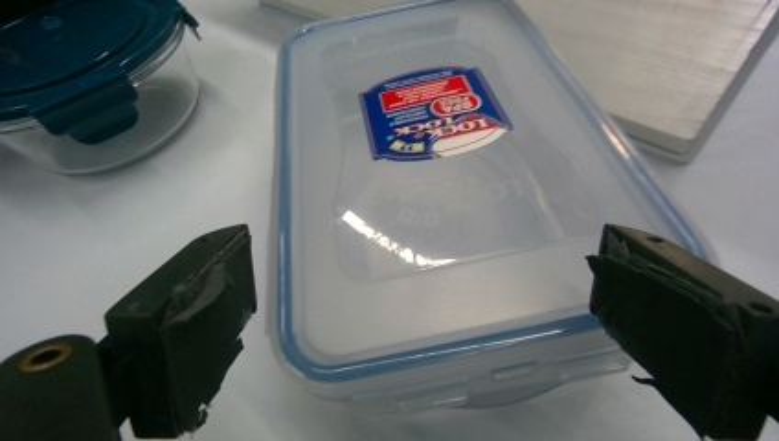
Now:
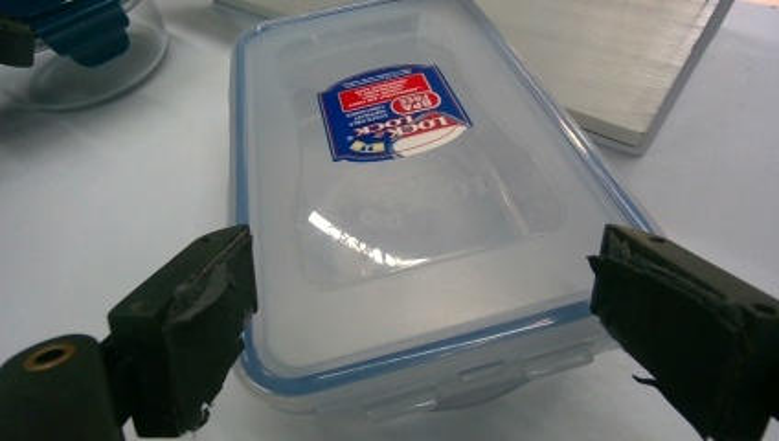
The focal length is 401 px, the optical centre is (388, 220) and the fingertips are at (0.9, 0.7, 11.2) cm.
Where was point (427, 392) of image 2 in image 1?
[457, 387]
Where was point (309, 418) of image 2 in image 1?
[343, 405]
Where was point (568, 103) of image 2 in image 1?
[612, 108]
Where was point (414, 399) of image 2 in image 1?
[445, 394]
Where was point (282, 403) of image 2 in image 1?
[317, 388]
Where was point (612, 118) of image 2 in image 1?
[658, 124]
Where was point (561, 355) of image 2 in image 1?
[595, 360]
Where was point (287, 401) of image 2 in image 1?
[322, 387]
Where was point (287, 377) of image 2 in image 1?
[323, 364]
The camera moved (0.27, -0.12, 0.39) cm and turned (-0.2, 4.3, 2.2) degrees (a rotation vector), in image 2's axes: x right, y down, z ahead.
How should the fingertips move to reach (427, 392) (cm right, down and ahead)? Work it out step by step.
In image 1: (457, 387)
Lens distortion: small
Corrected for the turn = (457, 387) rotated by (0.2, -4.3, -2.2) degrees = (433, 381)
Parallax in y = 381 - 392 = -11 px
Pixels from centre = 381 - 220 = 161 px
Depth = (focal length × move down - pixels from centre × move ahead) / parallax = (401 × (-0.12) - 161 × 0.39) / (-11) = (-48.12 - 62.79) / (-11) = -110.91 / (-11) = 10.1 cm
Right of the camera = (x - centre x) × depth / focal length = (427 - 388) × 10.1 / 401 = 1.0 cm
Down from the camera = (y - centre y) × depth / focal length = (392 - 220) × 10.1 / 401 = 4.3 cm
Offset = (right, down, depth) - fingertips = (1.0, 4.3, 10.1) - (0.9, 0.7, 11.2) = (0.1, 3.6, -1.1) cm
Between the fingers? no
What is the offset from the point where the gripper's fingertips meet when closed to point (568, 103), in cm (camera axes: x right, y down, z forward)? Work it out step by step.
In image 1: (612, 108)
Lens distortion: small
Corrected for the turn = (612, 108) rotated by (0.2, -4.3, -2.2) degrees = (570, 103)
Parallax in x = 570 - 568 = 2 px, too small to triangulate
Depth ≈ 22.7 cm
Right of the camera = (x - centre x) × depth / focal length = (568 - 388) × 22.7 / 401 = 10.2 cm
Down from the camera = (y - centre y) × depth / focal length = (103 - 220) × 22.7 / 401 = -6.6 cm
Offset = (right, down, depth) - fingertips = (10.2, -6.6, 22.7) - (0.9, 0.7, 11.2) = (9.3, -7.3, 11.5) cm
Between the fingers? no
